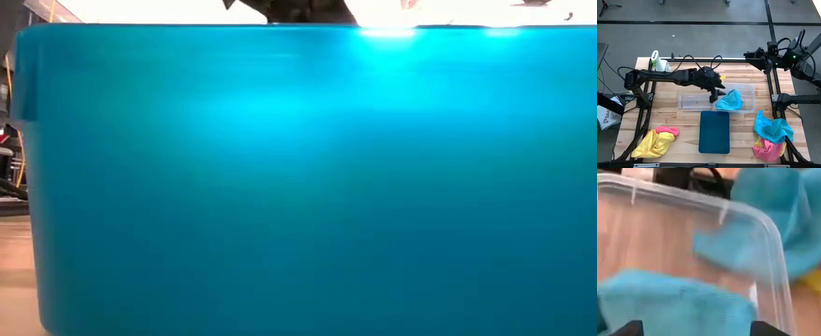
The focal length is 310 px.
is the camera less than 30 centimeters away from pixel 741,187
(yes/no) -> No
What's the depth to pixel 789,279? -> ~44 centimeters
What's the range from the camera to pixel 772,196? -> ~50 centimeters
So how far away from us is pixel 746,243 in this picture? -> ~33 centimeters
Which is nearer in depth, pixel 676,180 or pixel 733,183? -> Pixel 676,180
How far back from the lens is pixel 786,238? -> ~45 centimeters
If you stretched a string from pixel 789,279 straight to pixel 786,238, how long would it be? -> ~6 centimeters
